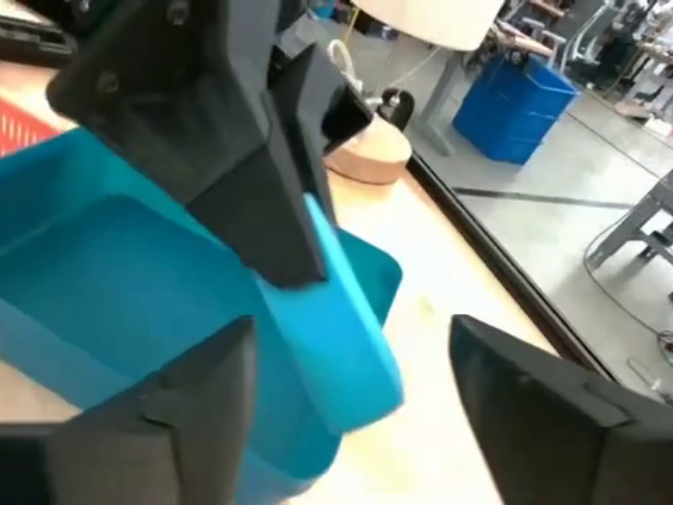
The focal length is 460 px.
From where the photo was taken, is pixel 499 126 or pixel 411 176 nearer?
pixel 411 176

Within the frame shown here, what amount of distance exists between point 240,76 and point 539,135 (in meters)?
3.52

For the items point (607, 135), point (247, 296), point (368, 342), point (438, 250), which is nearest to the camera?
point (368, 342)

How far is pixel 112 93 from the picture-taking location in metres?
0.11

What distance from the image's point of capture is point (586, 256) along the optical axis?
8.742 ft

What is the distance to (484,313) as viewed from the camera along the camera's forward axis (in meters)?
0.44

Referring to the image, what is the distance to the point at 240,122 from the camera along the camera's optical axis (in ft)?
0.35

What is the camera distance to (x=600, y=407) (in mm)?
65

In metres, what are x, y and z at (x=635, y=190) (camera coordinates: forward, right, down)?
(3.865, 2.458, -0.513)

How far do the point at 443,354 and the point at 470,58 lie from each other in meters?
3.01

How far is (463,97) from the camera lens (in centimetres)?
335.7

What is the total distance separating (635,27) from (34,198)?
579.4 centimetres

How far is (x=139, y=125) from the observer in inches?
4.51

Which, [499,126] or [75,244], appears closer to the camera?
[75,244]

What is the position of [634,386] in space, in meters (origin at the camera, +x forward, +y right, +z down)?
(1.920, 1.219, 0.550)

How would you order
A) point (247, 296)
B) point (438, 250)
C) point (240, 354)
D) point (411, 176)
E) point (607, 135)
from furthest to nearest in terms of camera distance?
point (607, 135) > point (411, 176) > point (438, 250) > point (247, 296) > point (240, 354)

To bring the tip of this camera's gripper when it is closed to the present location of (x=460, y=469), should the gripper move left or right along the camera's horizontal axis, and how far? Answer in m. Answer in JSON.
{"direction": "right", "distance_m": 0.078}

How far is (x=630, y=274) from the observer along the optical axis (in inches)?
105.82

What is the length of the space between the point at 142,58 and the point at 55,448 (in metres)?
0.10

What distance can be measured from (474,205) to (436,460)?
96.61 inches

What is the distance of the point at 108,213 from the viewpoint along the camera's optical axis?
1.150 feet

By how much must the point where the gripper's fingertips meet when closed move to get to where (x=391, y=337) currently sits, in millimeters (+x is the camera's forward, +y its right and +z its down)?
(262, 40, 50)

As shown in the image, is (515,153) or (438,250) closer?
(438,250)

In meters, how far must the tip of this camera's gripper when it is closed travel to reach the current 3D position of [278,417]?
0.20

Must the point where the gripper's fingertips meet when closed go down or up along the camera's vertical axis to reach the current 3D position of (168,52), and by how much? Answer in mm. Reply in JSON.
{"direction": "up", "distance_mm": 68}

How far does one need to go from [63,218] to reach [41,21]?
1.083 ft

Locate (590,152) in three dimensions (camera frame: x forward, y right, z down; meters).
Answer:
(4.252, 2.306, -0.911)
